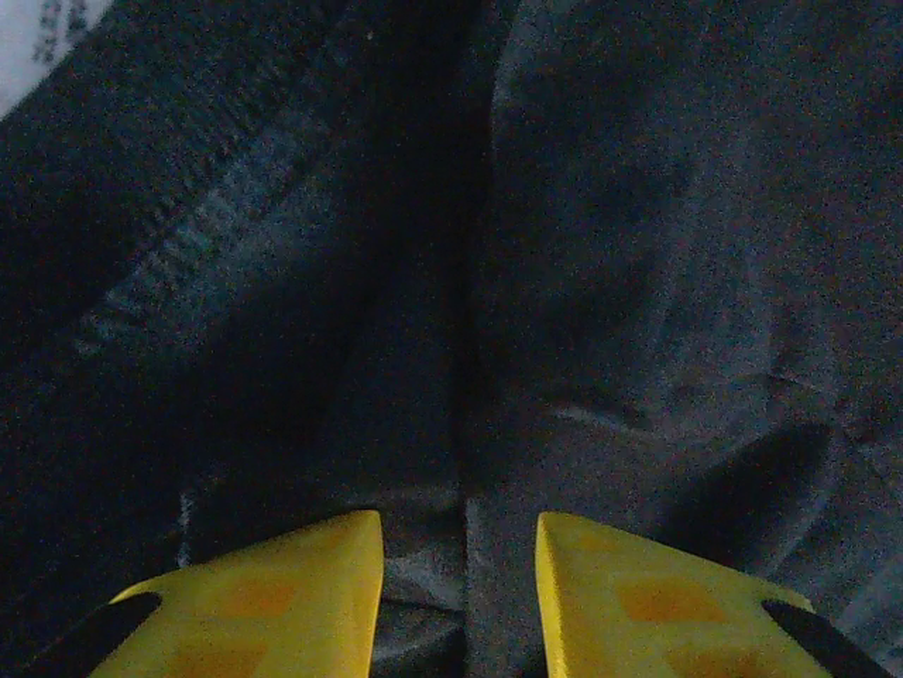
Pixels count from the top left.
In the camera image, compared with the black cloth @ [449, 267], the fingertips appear lower.
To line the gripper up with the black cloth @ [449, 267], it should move 0.2 cm left and 4.0 cm up.
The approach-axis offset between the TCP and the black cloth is 2.3 cm.
